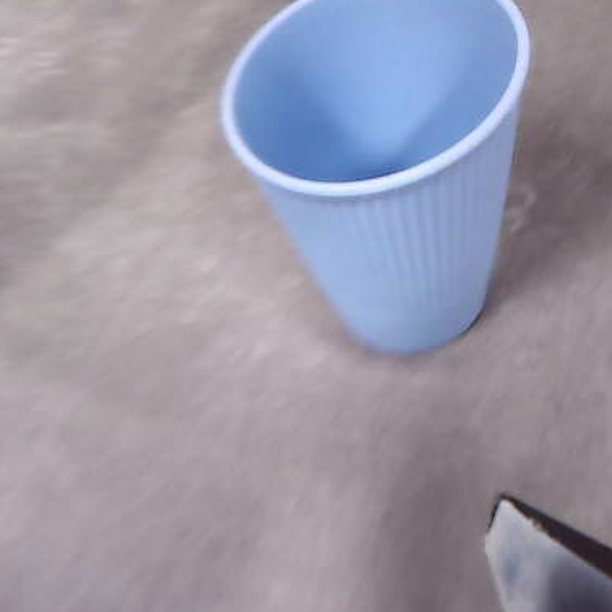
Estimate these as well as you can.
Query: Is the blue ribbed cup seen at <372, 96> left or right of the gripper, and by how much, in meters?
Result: right by 0.05 m
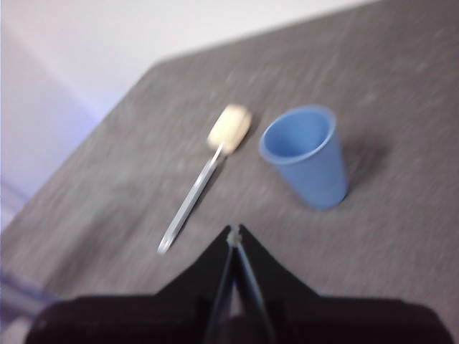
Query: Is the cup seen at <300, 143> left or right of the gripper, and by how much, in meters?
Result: right by 0.08 m
